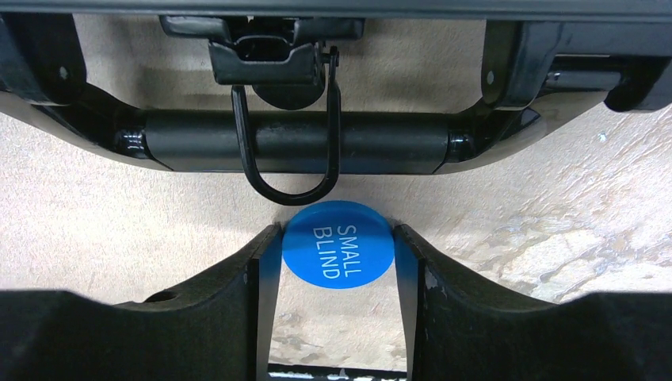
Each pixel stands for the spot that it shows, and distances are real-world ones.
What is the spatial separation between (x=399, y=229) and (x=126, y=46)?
0.111 meters

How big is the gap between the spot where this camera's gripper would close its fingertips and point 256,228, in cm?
3.6

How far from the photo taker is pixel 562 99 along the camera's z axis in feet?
0.234

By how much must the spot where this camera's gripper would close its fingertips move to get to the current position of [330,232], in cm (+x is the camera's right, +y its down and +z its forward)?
(-0.3, 0.0, -0.7)

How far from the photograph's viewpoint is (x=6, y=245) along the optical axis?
0.520 ft

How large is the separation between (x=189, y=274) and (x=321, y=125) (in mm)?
116

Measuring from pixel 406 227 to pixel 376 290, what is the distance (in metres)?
0.054

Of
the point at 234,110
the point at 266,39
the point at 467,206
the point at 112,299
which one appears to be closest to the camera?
the point at 266,39

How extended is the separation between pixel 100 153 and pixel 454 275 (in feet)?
0.349

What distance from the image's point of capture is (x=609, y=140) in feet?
0.408

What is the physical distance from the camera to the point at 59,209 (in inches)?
5.73

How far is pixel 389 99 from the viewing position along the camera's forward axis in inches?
4.54

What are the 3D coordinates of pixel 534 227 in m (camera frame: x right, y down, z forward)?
(0.084, 0.014, 0.150)

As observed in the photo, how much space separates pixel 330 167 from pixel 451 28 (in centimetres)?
5.5

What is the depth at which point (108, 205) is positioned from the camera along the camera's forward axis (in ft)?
0.472

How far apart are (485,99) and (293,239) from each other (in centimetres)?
9.5

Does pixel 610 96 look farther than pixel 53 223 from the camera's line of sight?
No

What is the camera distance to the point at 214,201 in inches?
5.59

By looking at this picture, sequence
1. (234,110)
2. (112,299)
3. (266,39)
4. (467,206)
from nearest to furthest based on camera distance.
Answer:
(266,39) → (234,110) → (467,206) → (112,299)

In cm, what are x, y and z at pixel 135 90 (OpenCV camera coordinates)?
(-6.9, -3.5, 11.4)

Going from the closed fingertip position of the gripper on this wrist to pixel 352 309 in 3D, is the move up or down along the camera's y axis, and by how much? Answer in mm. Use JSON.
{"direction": "down", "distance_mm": 46}

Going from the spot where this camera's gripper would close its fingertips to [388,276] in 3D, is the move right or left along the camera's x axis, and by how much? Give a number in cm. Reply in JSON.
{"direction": "right", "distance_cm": 2.4}

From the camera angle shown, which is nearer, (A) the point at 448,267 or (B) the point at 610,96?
(B) the point at 610,96

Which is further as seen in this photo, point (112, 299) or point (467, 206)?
point (112, 299)

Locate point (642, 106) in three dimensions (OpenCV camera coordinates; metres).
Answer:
(0.059, -0.018, 0.067)

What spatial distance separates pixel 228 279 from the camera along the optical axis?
8.5 cm

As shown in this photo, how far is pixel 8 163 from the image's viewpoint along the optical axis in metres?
0.131
